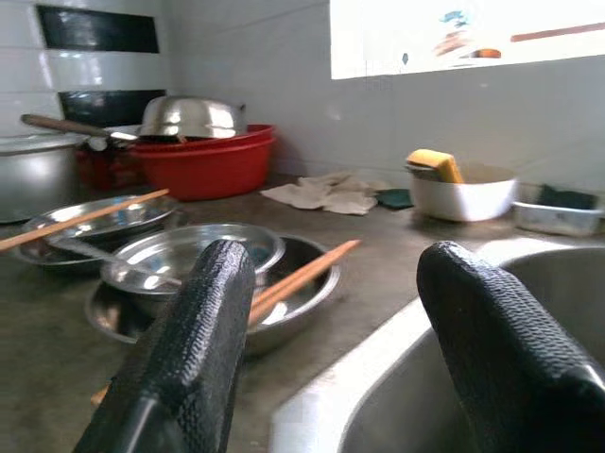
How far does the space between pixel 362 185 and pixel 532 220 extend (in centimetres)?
27.6

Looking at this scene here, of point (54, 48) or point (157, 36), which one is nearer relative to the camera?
point (54, 48)

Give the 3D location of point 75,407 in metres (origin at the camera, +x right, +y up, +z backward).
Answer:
(-0.134, -0.109, -0.224)

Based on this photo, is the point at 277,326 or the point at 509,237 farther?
the point at 509,237

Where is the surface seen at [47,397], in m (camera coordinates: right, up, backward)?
(-0.156, -0.107, -0.233)

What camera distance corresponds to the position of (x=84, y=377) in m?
0.248

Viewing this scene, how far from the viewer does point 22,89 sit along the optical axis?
870 mm

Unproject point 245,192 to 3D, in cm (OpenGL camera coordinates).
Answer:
(-11.0, 5.5, -72.3)

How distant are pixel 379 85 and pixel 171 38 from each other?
673mm

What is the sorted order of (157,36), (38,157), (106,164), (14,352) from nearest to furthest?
(14,352)
(38,157)
(106,164)
(157,36)

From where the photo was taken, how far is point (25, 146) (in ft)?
1.888

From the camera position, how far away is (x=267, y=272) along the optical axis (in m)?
0.305

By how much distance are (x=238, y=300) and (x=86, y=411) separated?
0.649 feet

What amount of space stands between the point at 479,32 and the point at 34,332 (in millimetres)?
878

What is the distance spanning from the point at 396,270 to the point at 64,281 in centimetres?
33.6

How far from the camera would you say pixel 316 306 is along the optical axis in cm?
26.4

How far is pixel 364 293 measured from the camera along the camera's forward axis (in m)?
0.336

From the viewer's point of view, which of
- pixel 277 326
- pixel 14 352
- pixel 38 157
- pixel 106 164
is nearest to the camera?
pixel 277 326

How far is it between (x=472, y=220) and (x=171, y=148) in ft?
1.554

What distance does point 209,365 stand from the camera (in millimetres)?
60

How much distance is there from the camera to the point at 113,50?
3.177ft

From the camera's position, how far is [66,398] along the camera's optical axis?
0.760ft

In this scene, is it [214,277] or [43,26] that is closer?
[214,277]
